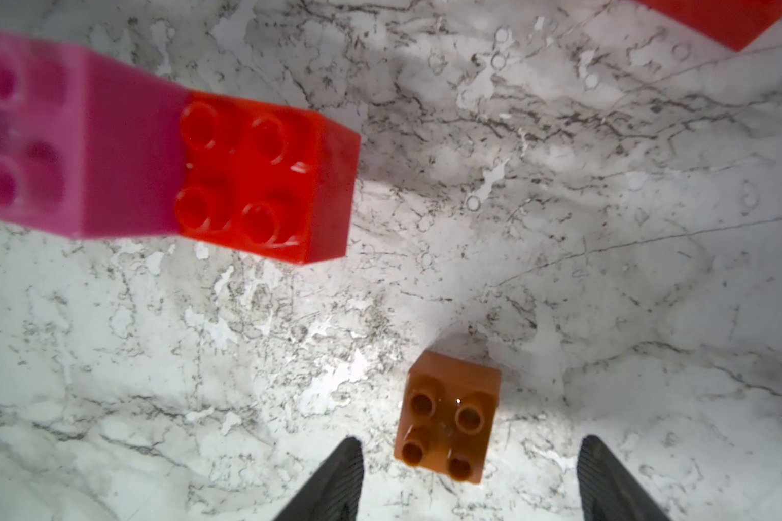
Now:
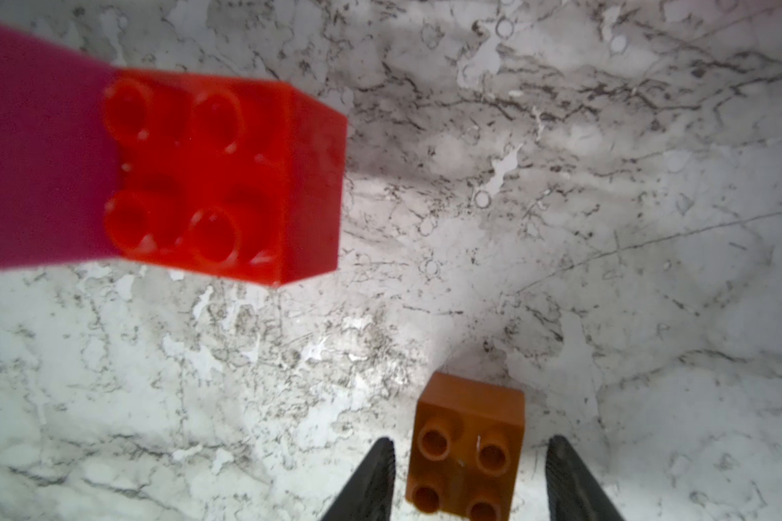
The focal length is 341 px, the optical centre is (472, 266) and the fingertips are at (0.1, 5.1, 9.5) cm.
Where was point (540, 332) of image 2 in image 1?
[517, 320]
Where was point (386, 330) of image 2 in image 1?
[384, 312]
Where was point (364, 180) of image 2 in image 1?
[373, 181]
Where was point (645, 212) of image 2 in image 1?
[609, 222]
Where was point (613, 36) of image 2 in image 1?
[587, 74]
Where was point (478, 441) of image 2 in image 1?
[458, 405]
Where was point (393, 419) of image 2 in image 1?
[386, 391]
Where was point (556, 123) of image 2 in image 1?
[537, 143]
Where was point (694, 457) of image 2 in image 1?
[643, 435]
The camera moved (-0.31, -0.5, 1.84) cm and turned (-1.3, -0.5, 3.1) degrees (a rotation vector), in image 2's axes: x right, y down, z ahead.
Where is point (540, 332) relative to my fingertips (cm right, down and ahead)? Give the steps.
Match in image 1: (517, 320)
Lens distortion: small
With the camera's turn undone = (517, 320) rotated by (1.3, 0.5, -3.1) degrees = (523, 310)
Shift in y = 310 − 332 = -22 px
Pixels from centre = 310 − 266 = 44 px
Depth = (focal length × move down − pixels from centre × move ahead) / shift = (341 × (-0.5) − 44 × 1.84) / (-22) = (-170.5 − 80.96) / (-22) = -251.46 / (-22) = 11.4 cm
Right of the camera = (x − centre x) × depth / focal length = (540 − 472) × 11.4 / 341 = 2.3 cm
Down from the camera = (y − centre y) × depth / focal length = (332 − 266) × 11.4 / 341 = 2.2 cm
From the fingertips = (right, down, depth) − fingertips = (2.3, 2.2, 11.4) − (0.1, 5.1, 9.5) = (2.2, -2.9, 1.9) cm
Between the fingers? no
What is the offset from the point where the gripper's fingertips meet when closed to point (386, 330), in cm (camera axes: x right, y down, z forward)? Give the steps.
Match in image 1: (384, 312)
Lens distortion: small
With the camera's turn undone = (384, 312) rotated by (1.3, 0.5, -3.1) degrees = (390, 309)
Shift in y = 309 − 330 = -21 px
Pixels from centre = 309 − 266 = 43 px
Depth = (focal length × move down − pixels from centre × move ahead) / shift = (341 × (-0.5) − 43 × 1.84) / (-21) = (-170.5 − 79.12) / (-21) = -249.62 / (-21) = 11.9 cm
Right of the camera = (x − centre x) × depth / focal length = (386 − 472) × 11.9 / 341 = -3.0 cm
Down from the camera = (y − centre y) × depth / focal length = (330 − 266) × 11.9 / 341 = 2.2 cm
From the fingertips = (right, down, depth) − fingertips = (-3.0, 2.2, 11.9) − (0.1, 5.1, 9.5) = (-3.1, -2.9, 2.4) cm
Between the fingers? no
